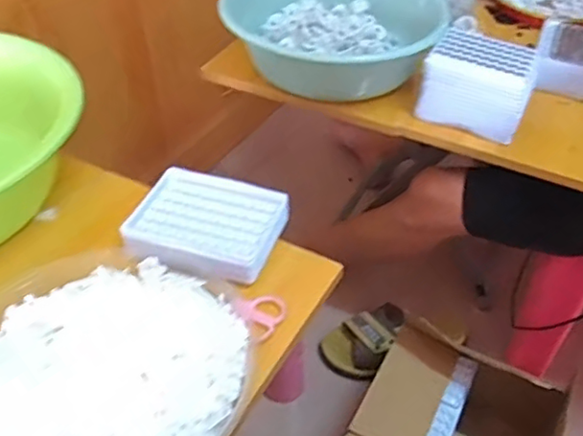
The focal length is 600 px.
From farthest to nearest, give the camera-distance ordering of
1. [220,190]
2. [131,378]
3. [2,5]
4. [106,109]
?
[106,109]
[2,5]
[220,190]
[131,378]

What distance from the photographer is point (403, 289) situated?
3.882ft

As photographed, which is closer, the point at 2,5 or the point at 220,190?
the point at 220,190

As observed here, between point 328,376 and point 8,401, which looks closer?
point 8,401

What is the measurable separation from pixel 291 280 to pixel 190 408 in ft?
0.59

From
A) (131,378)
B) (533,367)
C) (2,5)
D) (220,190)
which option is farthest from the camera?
(533,367)

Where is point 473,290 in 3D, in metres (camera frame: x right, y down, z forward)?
(0.349, 0.141, 1.122)

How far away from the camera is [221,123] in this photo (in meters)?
1.32

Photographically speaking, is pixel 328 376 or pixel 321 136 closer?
pixel 328 376

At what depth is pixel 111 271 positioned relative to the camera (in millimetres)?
555

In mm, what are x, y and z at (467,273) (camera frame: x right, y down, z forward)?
(335, 106, 1113)

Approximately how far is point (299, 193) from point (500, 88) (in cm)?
80.1

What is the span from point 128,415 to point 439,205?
1.832 feet

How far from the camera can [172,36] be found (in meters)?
1.17

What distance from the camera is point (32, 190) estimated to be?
704mm

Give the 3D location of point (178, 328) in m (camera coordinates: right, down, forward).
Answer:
(-0.089, 0.090, 0.510)

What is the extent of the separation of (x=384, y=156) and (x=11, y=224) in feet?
2.88

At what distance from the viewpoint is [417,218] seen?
91.4 centimetres

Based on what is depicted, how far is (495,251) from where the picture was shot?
1.07 meters

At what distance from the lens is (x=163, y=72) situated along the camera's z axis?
46.83 inches

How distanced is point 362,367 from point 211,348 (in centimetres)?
61.1

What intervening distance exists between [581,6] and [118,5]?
2.629 ft

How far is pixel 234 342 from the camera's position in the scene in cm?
49.5
